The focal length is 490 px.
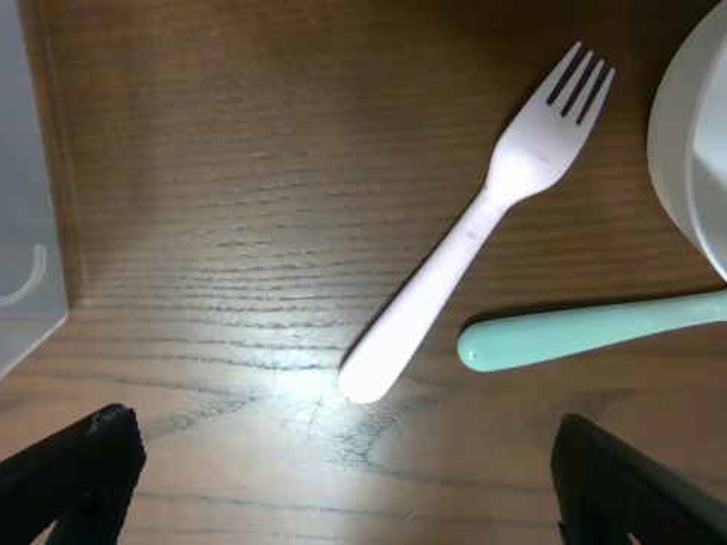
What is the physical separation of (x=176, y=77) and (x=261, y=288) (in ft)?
0.283

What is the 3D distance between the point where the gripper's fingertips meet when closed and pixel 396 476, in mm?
151

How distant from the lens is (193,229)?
0.639ft

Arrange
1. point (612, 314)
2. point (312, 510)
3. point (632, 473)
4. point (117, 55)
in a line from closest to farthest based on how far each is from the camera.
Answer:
1. point (632, 473)
2. point (117, 55)
3. point (612, 314)
4. point (312, 510)

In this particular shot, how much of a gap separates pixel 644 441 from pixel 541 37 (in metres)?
0.175

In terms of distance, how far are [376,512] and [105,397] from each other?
14.0 centimetres

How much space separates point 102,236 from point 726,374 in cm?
26.4

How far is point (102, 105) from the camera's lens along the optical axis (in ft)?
0.590

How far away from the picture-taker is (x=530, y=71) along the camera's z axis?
173mm

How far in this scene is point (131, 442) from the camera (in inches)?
3.58

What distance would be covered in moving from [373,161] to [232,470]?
0.159 meters

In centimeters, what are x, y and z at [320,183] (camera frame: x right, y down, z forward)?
(-1.7, -3.4, 18.8)

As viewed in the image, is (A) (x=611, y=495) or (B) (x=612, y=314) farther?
(B) (x=612, y=314)

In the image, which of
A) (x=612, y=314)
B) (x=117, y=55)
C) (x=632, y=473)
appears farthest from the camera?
(x=612, y=314)

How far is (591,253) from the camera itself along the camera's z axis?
0.194 metres

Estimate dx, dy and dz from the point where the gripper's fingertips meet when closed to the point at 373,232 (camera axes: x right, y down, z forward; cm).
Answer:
(0.9, -5.0, 9.9)

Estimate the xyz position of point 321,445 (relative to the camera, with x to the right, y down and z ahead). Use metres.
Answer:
(-0.019, 0.080, 0.227)

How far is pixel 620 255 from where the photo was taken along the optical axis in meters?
0.194

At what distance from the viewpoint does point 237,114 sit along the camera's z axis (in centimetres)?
18.0

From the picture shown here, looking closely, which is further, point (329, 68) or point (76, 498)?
point (329, 68)

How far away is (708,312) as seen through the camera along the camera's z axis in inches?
7.75

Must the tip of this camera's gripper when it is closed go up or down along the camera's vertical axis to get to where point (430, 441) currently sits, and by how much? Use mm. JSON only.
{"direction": "down", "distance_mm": 42}

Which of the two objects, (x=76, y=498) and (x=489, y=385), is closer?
(x=76, y=498)

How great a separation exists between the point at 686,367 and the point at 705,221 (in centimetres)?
6.3

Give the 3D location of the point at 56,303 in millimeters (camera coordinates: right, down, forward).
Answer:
(-130, 13, 201)

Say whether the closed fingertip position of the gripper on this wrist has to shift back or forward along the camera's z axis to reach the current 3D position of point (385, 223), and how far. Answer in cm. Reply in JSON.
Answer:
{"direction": "forward", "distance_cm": 9.7}

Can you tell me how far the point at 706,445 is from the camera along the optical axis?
0.723ft
